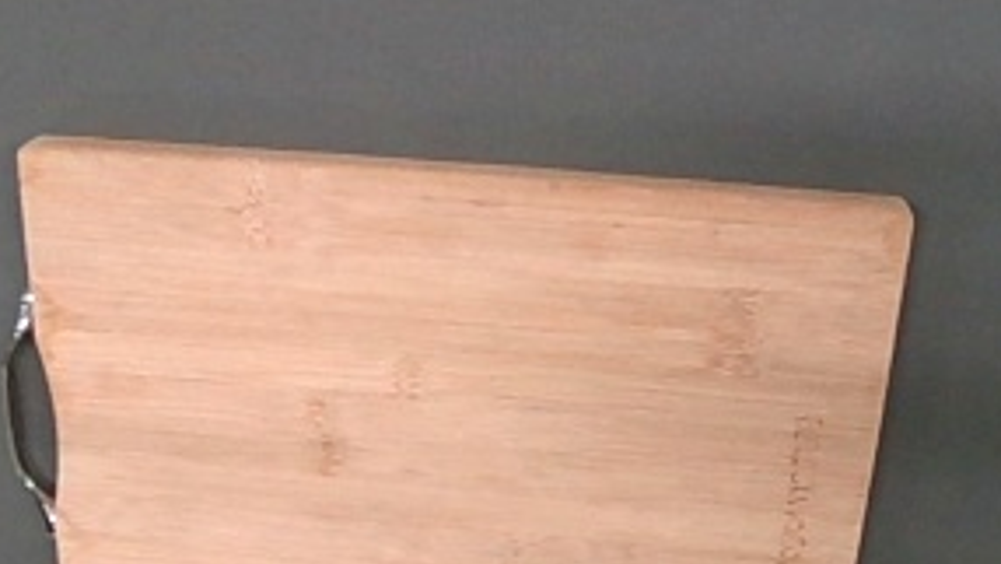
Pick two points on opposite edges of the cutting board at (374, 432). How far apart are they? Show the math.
True span ≈ 32.3 cm
Edges: (55, 407), (868, 471)
Span in the image = √((868 − 55)² + (471 − 407)²) = 816 px
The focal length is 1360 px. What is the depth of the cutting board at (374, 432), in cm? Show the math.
Depth = focal length × true span ÷ span in the image = 1360 × 32.3 ÷ 816 = 53.8 cm
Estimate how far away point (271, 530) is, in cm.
56.1
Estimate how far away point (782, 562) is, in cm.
54.0
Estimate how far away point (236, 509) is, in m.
0.559
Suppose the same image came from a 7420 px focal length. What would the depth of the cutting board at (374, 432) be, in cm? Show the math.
Depth = focal length × true span ÷ span in the image = 7420 × 32.3 ÷ 816 = 293.7 cm
